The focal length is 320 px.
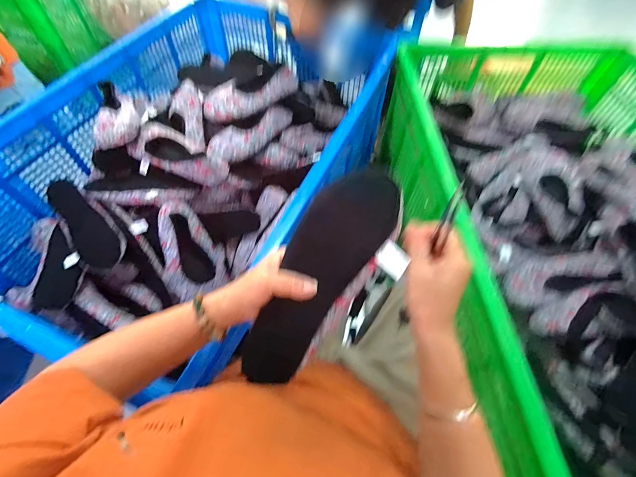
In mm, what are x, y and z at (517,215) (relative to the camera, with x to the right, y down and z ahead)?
(534, -60, 855)

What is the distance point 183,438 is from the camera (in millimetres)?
220

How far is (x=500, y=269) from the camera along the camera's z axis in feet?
2.421

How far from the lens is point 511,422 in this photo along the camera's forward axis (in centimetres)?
44.7

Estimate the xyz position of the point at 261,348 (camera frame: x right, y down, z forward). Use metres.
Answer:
(-0.063, 0.123, 0.358)

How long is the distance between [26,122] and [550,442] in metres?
1.084

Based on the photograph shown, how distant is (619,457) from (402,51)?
0.958m

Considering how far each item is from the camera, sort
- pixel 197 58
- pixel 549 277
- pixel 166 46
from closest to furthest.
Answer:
pixel 549 277
pixel 166 46
pixel 197 58

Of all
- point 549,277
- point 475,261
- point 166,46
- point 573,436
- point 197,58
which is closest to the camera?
point 475,261

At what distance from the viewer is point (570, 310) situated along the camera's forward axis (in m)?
0.672

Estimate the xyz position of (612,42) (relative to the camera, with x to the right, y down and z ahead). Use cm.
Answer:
(87.5, -58.2, 94.8)

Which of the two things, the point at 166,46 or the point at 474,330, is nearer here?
the point at 474,330

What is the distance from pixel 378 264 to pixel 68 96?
86.2 centimetres

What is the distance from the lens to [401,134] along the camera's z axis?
0.888 metres

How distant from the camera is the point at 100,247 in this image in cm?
70.6

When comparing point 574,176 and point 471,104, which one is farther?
point 471,104

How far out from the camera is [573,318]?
0.662 metres

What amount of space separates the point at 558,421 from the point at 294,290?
2.159 ft

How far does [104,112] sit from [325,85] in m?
0.650

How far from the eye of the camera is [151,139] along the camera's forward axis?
28.45 inches

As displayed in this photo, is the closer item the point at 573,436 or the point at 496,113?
the point at 573,436

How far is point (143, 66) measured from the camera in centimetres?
91.1

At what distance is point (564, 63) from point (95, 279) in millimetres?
1404
